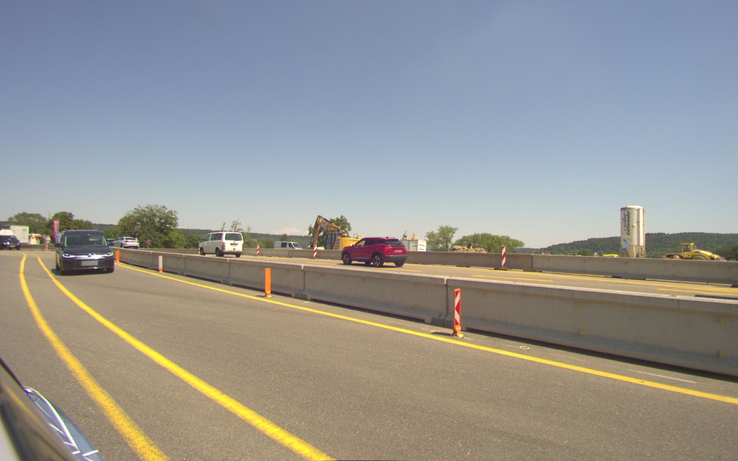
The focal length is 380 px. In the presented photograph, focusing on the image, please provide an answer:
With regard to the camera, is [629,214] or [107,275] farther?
[629,214]

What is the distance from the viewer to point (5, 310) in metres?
7.86

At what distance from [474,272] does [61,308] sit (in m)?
15.2

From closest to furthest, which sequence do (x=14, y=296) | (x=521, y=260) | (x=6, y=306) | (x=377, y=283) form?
(x=377, y=283)
(x=6, y=306)
(x=14, y=296)
(x=521, y=260)

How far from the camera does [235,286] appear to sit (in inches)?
465

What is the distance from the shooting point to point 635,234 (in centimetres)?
5055

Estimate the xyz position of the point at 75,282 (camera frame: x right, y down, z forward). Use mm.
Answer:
(-9666, 1754, 12864)

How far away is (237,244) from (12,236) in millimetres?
54569

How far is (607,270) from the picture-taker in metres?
15.4

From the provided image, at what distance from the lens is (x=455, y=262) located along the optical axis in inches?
844

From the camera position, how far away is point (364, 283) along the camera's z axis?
772cm

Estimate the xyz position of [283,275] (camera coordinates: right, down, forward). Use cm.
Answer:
(-203, 114, 979)

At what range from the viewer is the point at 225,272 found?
12256 mm

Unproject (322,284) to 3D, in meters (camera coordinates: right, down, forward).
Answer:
(-0.92, 1.21, 8.66)

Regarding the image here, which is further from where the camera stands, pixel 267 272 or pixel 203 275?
pixel 203 275

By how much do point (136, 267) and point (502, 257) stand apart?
1853 cm

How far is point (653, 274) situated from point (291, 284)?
13425 mm

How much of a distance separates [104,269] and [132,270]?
1.08 meters

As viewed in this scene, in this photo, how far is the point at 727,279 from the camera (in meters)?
12.7

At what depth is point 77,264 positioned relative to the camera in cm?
1634

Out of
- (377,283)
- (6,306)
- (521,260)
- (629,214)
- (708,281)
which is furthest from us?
(629,214)

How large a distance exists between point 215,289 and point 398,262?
9771 millimetres

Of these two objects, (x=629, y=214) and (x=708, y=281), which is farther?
(x=629, y=214)
